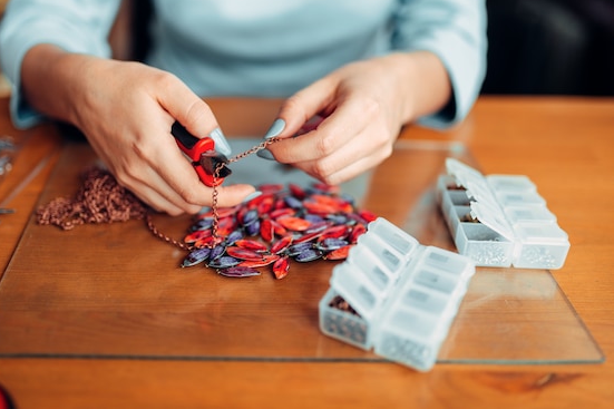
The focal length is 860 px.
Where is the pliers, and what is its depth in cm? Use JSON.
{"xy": [202, 155], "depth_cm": 63.1}
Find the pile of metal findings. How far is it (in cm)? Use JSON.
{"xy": [275, 231], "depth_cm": 65.3}
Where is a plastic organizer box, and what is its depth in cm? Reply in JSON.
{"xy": [395, 295], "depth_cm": 55.3}
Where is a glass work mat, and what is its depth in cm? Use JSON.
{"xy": [263, 309], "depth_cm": 57.4}
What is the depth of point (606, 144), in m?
0.81
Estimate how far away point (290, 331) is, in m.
0.56
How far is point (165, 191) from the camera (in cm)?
65.4
